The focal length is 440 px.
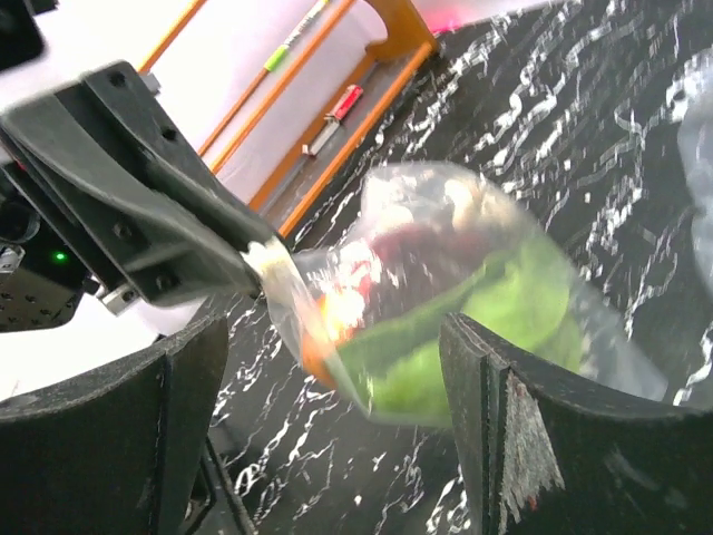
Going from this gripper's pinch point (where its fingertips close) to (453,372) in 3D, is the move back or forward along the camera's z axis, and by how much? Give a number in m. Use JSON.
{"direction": "back", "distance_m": 0.020}

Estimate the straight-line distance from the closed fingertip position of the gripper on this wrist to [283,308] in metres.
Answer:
0.028

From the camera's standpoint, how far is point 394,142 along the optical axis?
2.064ft

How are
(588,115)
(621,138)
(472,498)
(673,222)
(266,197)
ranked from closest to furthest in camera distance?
1. (472,498)
2. (673,222)
3. (621,138)
4. (588,115)
5. (266,197)

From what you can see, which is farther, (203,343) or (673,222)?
(673,222)

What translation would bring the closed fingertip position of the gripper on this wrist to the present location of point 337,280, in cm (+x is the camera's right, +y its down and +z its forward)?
(0.0, -1.3, 2.7)

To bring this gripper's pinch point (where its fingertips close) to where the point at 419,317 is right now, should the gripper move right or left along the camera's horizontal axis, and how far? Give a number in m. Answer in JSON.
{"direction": "right", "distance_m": 0.033}

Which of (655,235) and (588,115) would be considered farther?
(588,115)

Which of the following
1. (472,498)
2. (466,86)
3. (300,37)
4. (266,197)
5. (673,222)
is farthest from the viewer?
(266,197)

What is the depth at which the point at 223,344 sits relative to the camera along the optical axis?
0.473ft

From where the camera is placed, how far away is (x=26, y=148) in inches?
6.79

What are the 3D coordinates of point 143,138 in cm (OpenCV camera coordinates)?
(-9.1, -5.6, 18.5)

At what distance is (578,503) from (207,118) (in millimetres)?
764

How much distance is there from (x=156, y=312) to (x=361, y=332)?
27.99 inches

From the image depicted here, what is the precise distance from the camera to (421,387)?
0.545 ft

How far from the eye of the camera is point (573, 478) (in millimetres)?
63

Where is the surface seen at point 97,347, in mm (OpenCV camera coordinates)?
(-447, 130, 747)

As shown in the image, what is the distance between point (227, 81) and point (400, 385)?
69.2 cm

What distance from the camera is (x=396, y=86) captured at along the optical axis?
0.670 metres

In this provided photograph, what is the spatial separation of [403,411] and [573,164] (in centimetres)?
32.7

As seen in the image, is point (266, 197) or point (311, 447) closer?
point (311, 447)

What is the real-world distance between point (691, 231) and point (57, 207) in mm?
379

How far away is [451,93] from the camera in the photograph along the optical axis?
60.2cm

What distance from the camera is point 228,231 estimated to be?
0.180 m

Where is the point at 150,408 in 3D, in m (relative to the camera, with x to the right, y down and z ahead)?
(-0.043, 0.028, 0.090)

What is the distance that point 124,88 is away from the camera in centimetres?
18.9

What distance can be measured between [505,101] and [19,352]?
80.4 centimetres
